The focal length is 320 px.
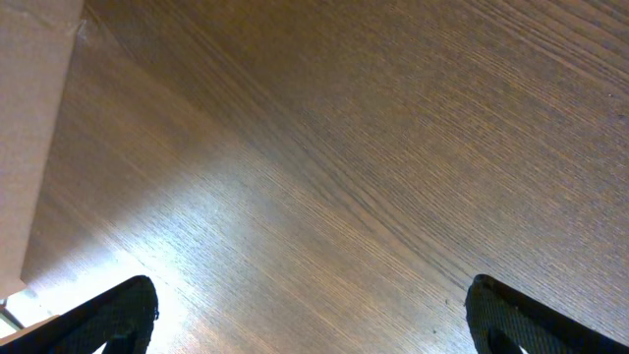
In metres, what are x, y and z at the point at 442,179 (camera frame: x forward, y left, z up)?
(0.236, -0.094, -0.001)

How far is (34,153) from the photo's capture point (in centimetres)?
36.8

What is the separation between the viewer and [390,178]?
24.9cm

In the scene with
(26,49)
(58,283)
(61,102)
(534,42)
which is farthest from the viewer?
(58,283)

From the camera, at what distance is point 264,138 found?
27.7 centimetres

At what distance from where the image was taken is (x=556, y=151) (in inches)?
8.23

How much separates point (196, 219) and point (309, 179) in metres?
0.133

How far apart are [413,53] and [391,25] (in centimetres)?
2.5

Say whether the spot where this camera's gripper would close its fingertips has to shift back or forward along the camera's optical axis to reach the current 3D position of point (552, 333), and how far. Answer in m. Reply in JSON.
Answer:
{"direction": "back", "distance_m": 0.033}

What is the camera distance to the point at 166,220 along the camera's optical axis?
0.337 meters

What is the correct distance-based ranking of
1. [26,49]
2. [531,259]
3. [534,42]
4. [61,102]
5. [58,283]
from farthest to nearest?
1. [58,283]
2. [61,102]
3. [26,49]
4. [531,259]
5. [534,42]

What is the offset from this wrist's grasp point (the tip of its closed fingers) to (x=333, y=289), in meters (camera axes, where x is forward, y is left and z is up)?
(0.193, -0.017, -0.067)

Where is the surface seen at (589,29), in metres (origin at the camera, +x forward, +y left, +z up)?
(0.190, -0.165, 0.090)

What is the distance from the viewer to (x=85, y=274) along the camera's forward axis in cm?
40.6

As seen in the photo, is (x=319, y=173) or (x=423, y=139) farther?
(x=319, y=173)

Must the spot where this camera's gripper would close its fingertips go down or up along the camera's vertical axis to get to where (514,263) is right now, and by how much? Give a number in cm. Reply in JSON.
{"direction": "down", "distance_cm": 2.9}

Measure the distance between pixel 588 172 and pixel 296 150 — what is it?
0.206m

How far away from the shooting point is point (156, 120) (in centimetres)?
31.2

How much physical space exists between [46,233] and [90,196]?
0.113m

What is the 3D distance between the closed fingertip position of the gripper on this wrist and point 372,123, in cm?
17.2

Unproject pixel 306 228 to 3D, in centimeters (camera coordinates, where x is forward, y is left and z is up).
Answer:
(28.3, 0.9, -4.5)

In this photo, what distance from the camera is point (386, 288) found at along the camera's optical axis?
0.888ft

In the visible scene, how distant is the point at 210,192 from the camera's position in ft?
1.014

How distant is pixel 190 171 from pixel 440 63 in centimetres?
24.0

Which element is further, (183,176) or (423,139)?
(183,176)

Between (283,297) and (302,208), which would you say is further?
(283,297)

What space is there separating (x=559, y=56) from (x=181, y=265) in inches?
14.74
